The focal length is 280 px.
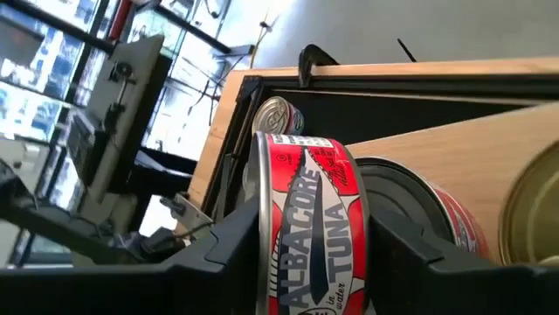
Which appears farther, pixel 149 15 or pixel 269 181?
pixel 149 15

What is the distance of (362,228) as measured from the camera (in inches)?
3.32

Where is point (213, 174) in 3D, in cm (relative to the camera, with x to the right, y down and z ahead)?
(-15.4, 3.7, 61.8)

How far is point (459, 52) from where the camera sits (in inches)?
45.52

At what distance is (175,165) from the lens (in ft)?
4.374

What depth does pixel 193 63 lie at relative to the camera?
282.0 centimetres

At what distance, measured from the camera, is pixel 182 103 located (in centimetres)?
294.7

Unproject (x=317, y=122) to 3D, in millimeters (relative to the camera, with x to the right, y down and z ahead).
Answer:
(52, -56, 445)

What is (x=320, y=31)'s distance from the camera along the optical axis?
71.14 inches

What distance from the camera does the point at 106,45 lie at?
100.6 centimetres

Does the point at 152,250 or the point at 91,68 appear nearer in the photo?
the point at 152,250

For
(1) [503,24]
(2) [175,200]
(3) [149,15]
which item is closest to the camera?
(2) [175,200]

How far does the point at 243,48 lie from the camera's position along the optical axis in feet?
8.002

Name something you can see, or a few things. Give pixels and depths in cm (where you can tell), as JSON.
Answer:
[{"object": "standing red tin", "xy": [423, 210]}, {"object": "red tuna tin", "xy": [307, 218], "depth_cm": 8.1}]

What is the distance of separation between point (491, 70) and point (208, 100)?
8.283ft

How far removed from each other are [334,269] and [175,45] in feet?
9.947

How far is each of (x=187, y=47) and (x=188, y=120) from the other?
2.322ft
